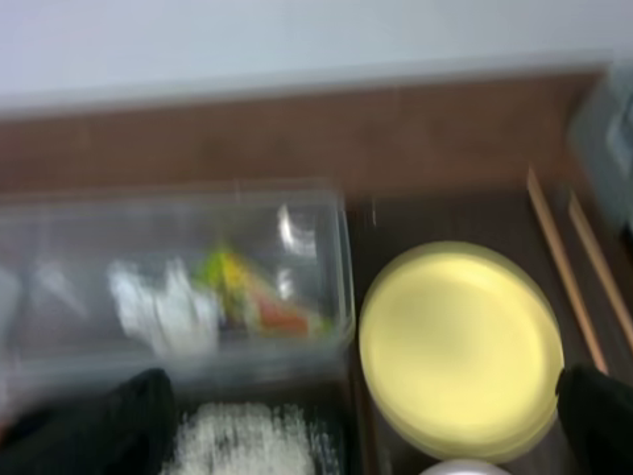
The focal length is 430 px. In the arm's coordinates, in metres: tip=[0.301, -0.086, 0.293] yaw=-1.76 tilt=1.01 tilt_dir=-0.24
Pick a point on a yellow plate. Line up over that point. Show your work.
Yellow plate: at (460, 345)
Where the gripper would land: (334, 471)
Offset right in the image ≈ 0.115 m
Offset up in the image ≈ 0.107 m
Image right, in the arm's axes = (cos(yaw), sin(yaw)) = (cos(-1.76), sin(-1.76)) = (-0.188, -0.982)
Image up, in the arm's axes = (-sin(yaw), cos(yaw)) = (0.982, -0.188)
Move = offset right · image right + offset up · image up = 0.115 · (-0.188, -0.982) + 0.107 · (0.982, -0.188) = (0.083, -0.133) m
Target = tip + move = (0.301, -0.086) + (0.083, -0.133) = (0.384, -0.219) m
Distance to move = √(0.083² + (-0.133)²) = 0.157 m
Lined up to begin with (within 0.02 m)? 0.157 ≥ 0.02, so no
